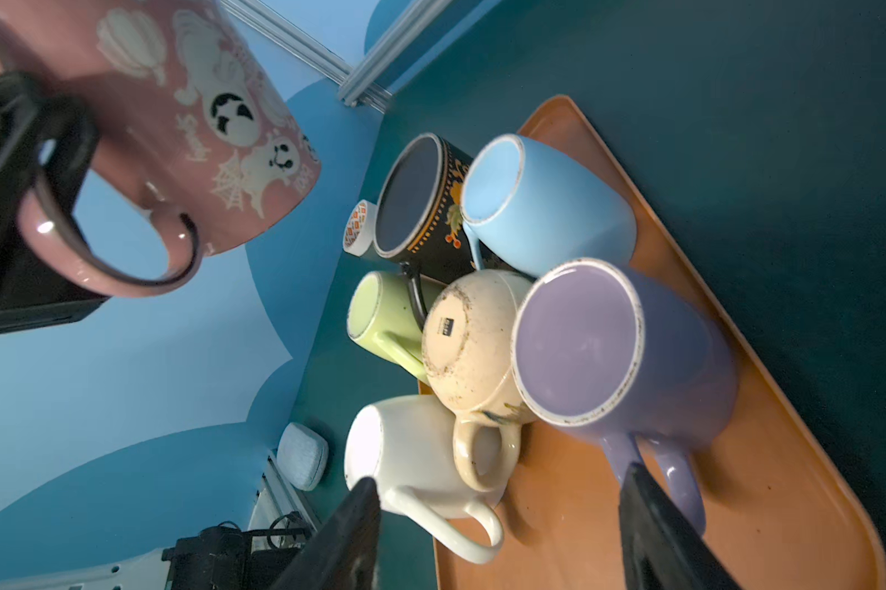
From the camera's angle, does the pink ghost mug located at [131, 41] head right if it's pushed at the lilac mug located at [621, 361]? yes
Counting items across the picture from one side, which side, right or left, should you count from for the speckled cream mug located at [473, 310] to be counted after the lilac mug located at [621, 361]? right
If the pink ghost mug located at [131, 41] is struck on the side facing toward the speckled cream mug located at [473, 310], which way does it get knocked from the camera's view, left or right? left
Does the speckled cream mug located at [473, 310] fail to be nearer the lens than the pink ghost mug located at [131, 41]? yes
